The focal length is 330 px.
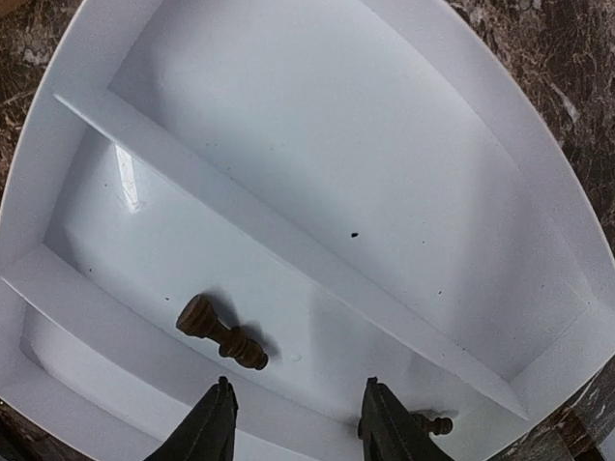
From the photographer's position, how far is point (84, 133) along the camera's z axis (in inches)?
4.03

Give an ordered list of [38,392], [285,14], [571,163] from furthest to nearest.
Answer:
1. [38,392]
2. [571,163]
3. [285,14]

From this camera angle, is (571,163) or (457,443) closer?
(571,163)

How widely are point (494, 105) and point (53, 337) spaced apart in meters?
0.233

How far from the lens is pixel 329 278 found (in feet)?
0.371

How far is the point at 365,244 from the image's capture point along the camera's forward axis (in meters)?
0.125

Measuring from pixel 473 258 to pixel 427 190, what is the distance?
3.9 cm

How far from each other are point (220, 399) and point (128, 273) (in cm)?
7.5

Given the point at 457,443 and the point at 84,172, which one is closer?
the point at 84,172

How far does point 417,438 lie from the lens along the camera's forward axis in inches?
2.47

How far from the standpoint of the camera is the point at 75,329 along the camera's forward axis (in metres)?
0.111

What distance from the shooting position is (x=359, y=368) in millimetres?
151

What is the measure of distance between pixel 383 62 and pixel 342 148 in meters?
0.033

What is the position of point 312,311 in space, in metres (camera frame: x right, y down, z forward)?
(0.002, 0.034, 0.136)

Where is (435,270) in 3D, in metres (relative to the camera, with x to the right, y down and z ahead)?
(0.054, 0.016, 0.131)

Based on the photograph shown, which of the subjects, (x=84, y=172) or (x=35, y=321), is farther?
(x=35, y=321)

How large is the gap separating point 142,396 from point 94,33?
17.9 centimetres

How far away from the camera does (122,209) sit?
0.115 m

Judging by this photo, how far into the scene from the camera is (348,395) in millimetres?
158

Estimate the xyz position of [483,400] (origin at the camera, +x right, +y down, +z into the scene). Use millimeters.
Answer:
(112, 106, 169)

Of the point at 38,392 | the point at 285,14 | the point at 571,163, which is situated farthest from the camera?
the point at 38,392

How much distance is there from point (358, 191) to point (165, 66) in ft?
0.266

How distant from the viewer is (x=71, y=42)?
67 mm
